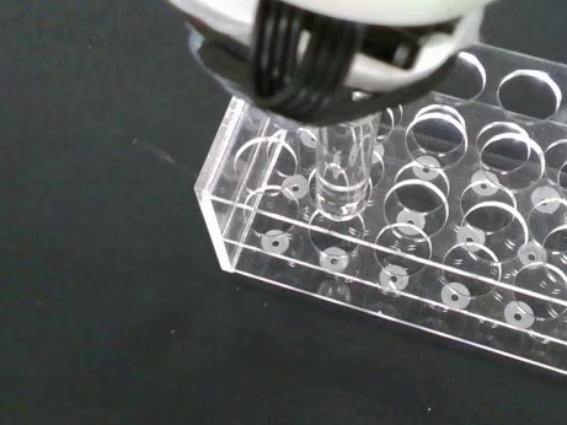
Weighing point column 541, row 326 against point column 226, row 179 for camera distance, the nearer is point column 226, row 179.
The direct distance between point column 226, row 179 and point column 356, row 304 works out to 7.9 centimetres.
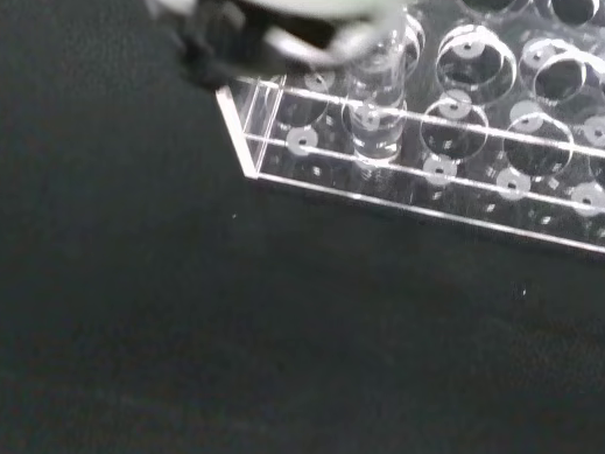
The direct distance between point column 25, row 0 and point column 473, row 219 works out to 18.7 centimetres.
